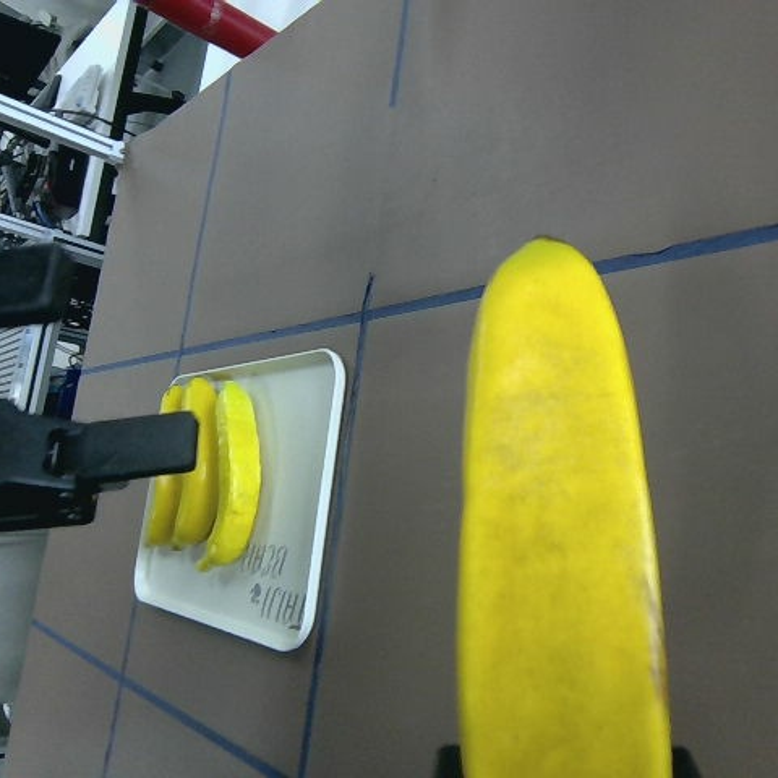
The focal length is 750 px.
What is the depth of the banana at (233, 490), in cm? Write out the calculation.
Actual size ≈ 17.6 cm
Endpoints: (225, 565), (244, 391)
Size in the image = √((244 - 225)² + (565 - 391)²) = 175 px
Distance from the camera = focal length · actual size / size in the image = 750 · 17.6 / 175 = 75.4 cm
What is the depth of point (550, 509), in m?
0.127
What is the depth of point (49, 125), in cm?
120.6
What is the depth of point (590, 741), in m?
0.113
